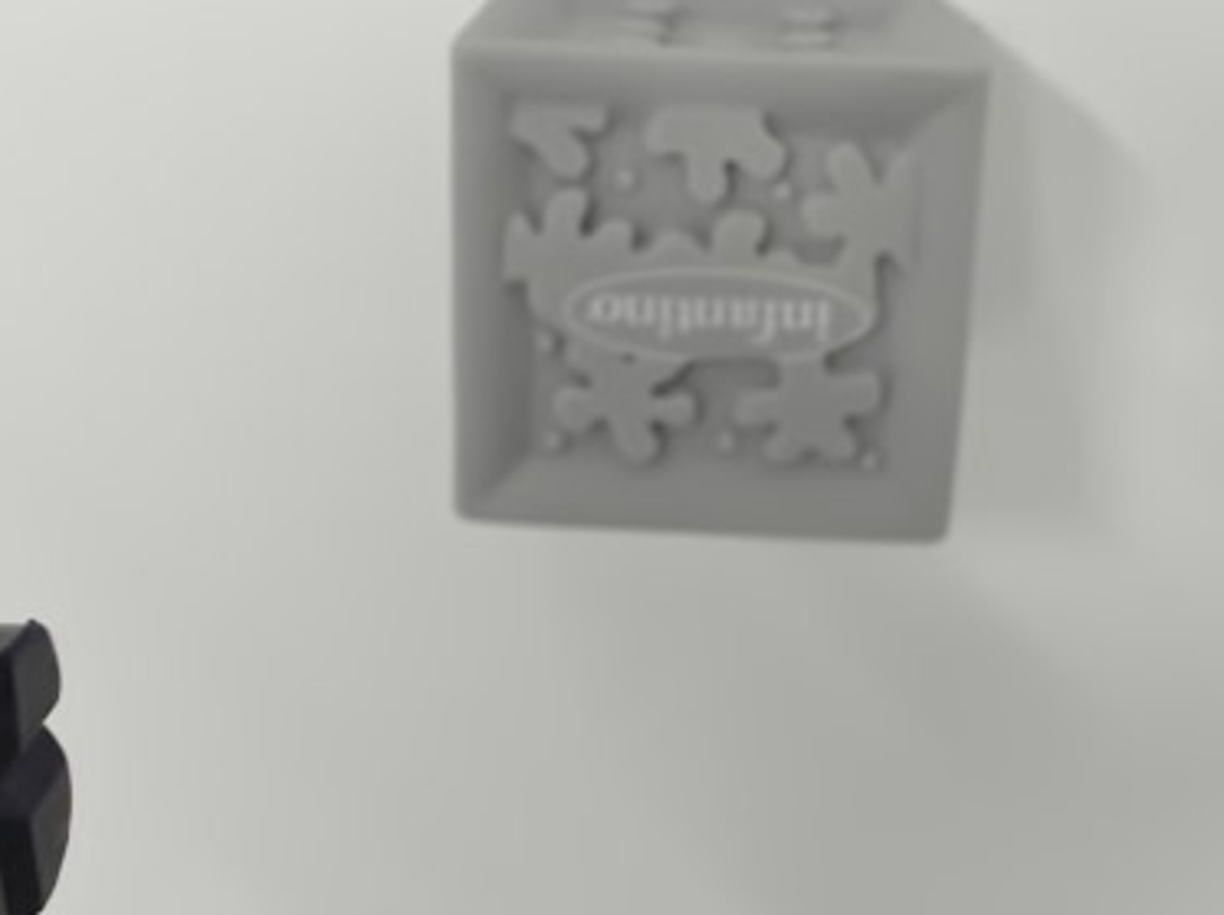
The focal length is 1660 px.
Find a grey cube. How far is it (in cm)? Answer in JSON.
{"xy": [720, 178], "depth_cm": 17.1}
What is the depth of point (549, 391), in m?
0.179
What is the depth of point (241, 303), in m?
0.225
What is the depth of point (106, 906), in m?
0.251
